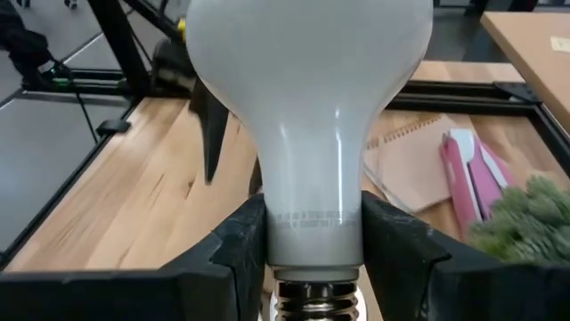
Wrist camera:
### Straight-line distance, gripper fingertips to the lightbulb at (307,107)? Reply in plain English.
1.6 inches.

